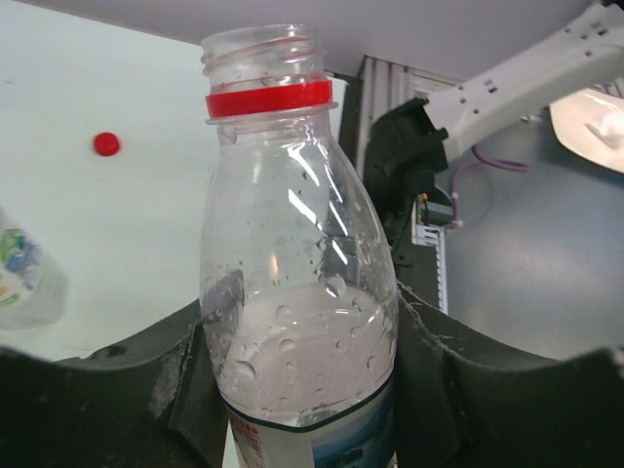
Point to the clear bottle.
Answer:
[292,293]

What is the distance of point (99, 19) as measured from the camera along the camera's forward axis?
2.222ft

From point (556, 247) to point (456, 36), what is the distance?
37.9 cm

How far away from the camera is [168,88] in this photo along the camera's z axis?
566 mm

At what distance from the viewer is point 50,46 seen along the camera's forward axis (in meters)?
0.56

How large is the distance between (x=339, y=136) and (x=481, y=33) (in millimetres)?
303

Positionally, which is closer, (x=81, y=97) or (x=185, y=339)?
(x=185, y=339)

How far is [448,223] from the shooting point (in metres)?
0.53

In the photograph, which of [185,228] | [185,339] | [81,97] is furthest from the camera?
[81,97]

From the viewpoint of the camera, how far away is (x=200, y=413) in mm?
92

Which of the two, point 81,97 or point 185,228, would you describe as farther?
point 81,97

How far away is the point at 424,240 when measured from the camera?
1.676 feet

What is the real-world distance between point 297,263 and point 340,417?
1.53 inches

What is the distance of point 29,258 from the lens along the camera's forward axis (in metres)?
0.32

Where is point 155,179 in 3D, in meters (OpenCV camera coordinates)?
(-0.204, -0.073, 0.485)

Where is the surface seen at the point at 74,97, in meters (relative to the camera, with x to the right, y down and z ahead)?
(-0.335, -0.195, 0.525)

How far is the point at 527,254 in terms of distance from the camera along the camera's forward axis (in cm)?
53.8

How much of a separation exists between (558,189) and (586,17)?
0.32 metres
